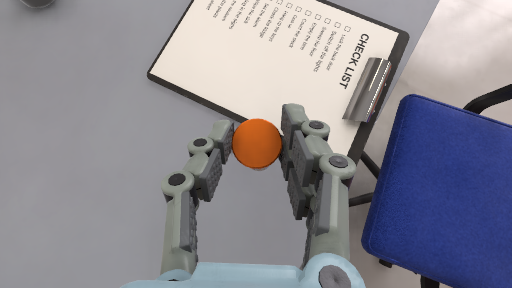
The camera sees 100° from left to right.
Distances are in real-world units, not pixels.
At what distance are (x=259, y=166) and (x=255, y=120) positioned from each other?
0.101ft

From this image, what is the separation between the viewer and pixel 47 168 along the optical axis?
29.5 cm

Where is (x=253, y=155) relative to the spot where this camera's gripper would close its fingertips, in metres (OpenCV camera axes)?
(-0.002, 0.011, -0.004)

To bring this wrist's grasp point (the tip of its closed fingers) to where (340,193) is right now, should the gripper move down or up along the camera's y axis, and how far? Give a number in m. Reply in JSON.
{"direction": "down", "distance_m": 0.022}

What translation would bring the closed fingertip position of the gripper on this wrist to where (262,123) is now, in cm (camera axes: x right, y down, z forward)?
(0.4, -1.0, 0.0)

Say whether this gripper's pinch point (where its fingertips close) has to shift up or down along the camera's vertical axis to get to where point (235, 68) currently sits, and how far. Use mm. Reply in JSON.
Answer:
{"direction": "up", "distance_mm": 104}

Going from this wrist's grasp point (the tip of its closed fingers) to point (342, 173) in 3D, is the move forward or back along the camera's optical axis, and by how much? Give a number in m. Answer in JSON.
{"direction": "back", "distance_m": 0.060}

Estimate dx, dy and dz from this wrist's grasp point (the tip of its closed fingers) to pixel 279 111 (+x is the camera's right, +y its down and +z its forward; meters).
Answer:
(0.031, -0.041, 0.152)

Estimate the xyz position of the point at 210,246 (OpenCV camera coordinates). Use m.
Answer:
(-0.057, 0.129, 0.273)

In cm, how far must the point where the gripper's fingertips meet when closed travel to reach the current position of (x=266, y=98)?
16.7

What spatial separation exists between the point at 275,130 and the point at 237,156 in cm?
3.0

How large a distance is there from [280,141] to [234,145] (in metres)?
0.030

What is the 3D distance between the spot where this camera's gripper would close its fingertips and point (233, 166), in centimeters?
15.1

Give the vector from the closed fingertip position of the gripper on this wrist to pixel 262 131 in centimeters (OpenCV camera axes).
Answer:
(0.4, -0.5, -0.1)

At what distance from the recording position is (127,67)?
319 millimetres

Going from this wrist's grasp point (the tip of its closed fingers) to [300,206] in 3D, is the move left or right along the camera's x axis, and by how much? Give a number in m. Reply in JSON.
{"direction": "right", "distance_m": 0.022}

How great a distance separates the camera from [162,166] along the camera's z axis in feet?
0.959

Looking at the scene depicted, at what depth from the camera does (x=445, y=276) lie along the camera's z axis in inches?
20.97

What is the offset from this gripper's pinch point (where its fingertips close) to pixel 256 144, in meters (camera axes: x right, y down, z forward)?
(0.000, 0.004, -0.003)

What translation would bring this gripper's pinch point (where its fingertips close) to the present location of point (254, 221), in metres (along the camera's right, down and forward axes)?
(-0.003, 0.102, 0.131)
